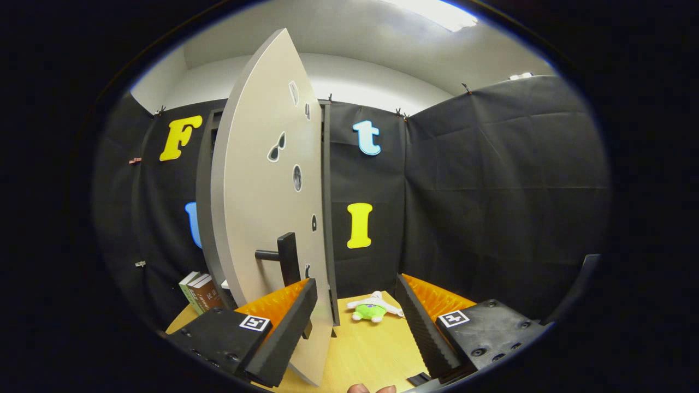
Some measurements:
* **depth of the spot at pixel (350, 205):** 116.9 cm.
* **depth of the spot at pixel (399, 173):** 132.6 cm.
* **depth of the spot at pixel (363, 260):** 123.2 cm.
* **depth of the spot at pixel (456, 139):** 86.3 cm.
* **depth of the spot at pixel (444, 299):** 9.1 cm.
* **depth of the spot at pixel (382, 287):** 130.8 cm.
